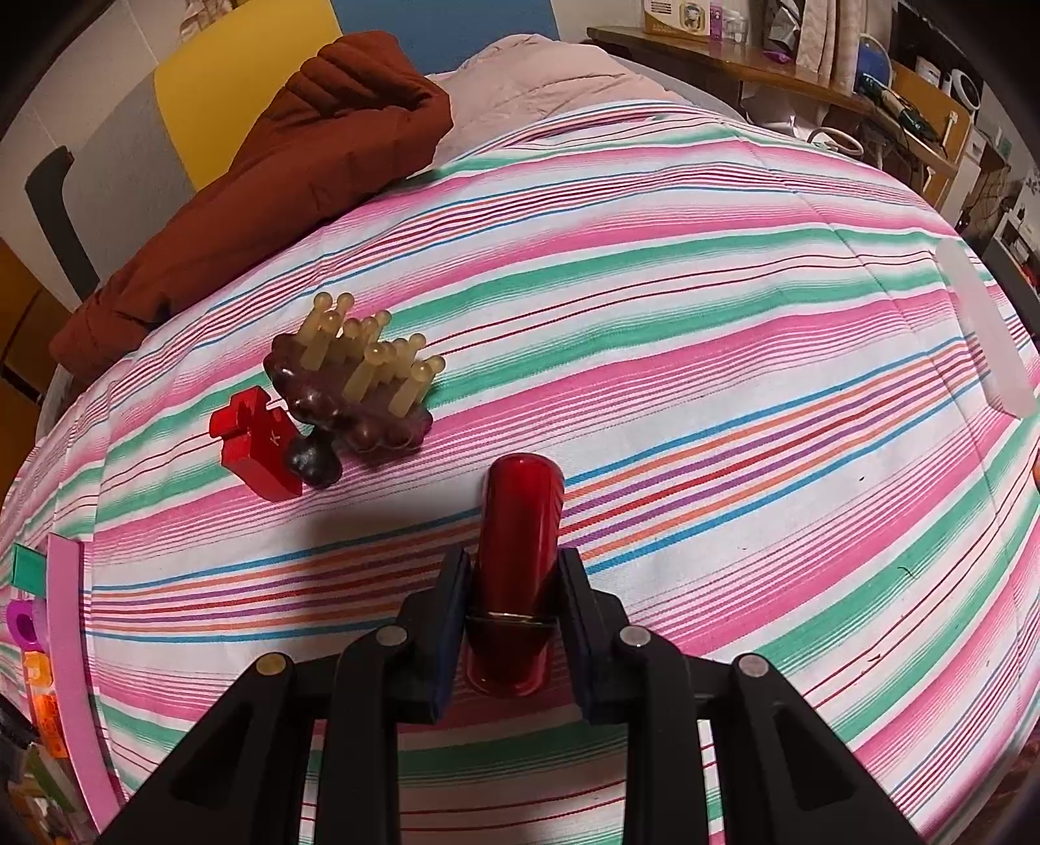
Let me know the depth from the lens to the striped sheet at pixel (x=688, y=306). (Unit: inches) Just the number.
6.2
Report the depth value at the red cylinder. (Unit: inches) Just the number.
4.0
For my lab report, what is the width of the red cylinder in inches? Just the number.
0.8
